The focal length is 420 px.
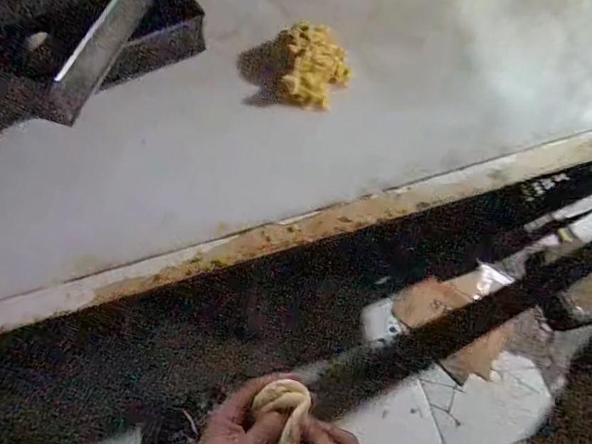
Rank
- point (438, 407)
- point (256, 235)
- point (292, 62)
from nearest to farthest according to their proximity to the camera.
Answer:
point (256, 235) < point (292, 62) < point (438, 407)

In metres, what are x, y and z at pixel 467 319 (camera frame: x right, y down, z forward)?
(0.576, 0.325, 1.394)

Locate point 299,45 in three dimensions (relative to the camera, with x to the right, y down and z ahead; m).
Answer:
(0.005, -0.262, 0.616)

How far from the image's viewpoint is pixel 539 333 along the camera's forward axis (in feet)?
4.460

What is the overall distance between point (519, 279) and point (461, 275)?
19.2 cm

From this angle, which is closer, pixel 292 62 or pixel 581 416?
pixel 292 62

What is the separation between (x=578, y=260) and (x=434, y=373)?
23.68 inches

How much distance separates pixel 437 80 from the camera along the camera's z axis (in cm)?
70.9

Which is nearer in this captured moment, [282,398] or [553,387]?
[282,398]

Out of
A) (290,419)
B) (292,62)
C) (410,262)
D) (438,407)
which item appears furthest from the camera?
(410,262)

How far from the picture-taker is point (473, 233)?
1.425 metres

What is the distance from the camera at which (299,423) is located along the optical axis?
13.27 inches

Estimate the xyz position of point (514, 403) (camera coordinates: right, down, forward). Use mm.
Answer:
(677, 560, 1287)

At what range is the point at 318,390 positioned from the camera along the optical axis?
1251 mm

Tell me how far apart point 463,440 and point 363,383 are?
12.82 inches

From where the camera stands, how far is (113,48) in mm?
512

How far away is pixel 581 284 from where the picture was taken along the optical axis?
4.420 ft

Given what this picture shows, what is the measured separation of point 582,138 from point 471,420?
96.2 cm

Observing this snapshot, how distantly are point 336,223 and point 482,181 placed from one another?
0.724ft

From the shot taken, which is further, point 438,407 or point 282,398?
point 438,407

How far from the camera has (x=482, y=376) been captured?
1.305 m

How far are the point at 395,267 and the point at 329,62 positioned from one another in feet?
2.982

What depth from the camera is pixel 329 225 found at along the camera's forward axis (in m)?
0.543
